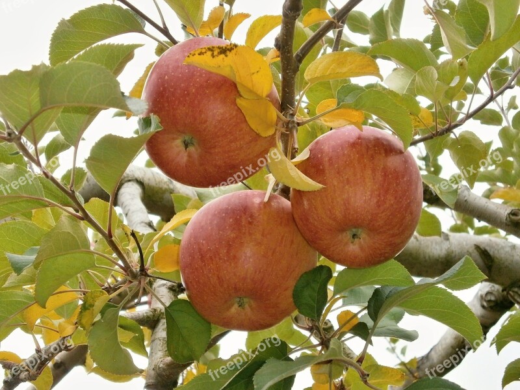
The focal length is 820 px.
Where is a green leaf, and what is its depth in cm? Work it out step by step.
Location: (436, 299)
Endpoints: (372, 300), (485, 277)
Span in the image = sqrt((485 - 372)**2 + (300 - 277)**2) = 115 px
Actual span ~ 6.9 cm
Depth = focal length * actual span / span in the image = 820 * 6.9 / 115 = 49.2 cm
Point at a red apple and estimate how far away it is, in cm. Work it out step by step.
Location: (200, 121)
Endpoints: (165, 52), (231, 182)
Span in the image = sqrt((231 - 165)**2 + (182 - 52)**2) = 146 px
Actual span ~ 8.3 cm
Depth = focal length * actual span / span in the image = 820 * 8.3 / 146 = 46.6 cm
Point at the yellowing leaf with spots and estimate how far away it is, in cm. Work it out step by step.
Location: (236, 67)
Endpoints: (194, 50), (272, 83)
Span in the image = sqrt((272 - 194)**2 + (83 - 50)**2) = 85 px
Actual span ~ 4.4 cm
Depth = focal length * actual span / span in the image = 820 * 4.4 / 85 = 42.4 cm
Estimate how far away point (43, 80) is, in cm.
39.8
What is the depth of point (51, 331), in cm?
63.6
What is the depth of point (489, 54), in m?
0.532
